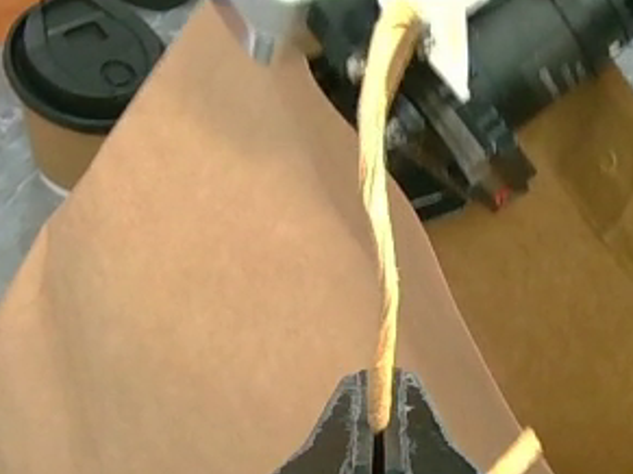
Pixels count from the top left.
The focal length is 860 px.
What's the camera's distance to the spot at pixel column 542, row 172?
Somewhere near 11.6 inches.
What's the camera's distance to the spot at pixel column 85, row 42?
Somewhere near 18.7 inches.
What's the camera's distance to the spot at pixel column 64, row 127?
Somewhere near 18.3 inches.
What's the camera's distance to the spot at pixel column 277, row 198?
Somewhere near 8.6 inches.
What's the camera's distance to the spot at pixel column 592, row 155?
Somewhere near 11.2 inches.
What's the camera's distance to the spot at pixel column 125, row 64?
Somewhere near 18.7 inches.
